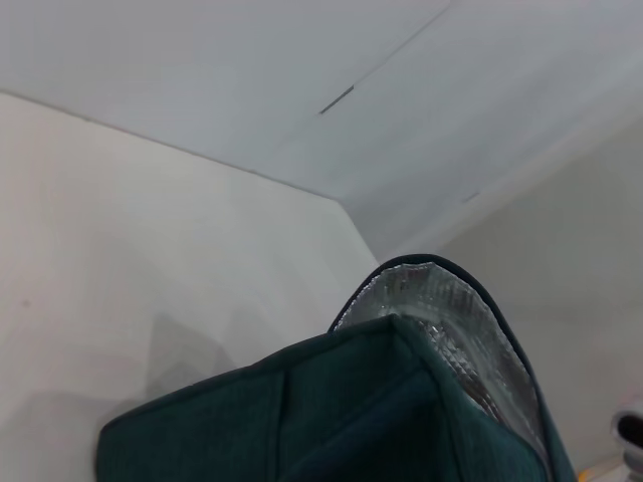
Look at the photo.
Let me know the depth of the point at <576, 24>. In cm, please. approximately 73.2cm
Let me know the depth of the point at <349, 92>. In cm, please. approximately 62.4cm
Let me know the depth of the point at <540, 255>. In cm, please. approximately 143.6cm
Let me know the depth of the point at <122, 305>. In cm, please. approximately 37.4cm
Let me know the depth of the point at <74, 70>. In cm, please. approximately 41.5cm
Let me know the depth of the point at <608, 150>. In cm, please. approximately 138.4cm
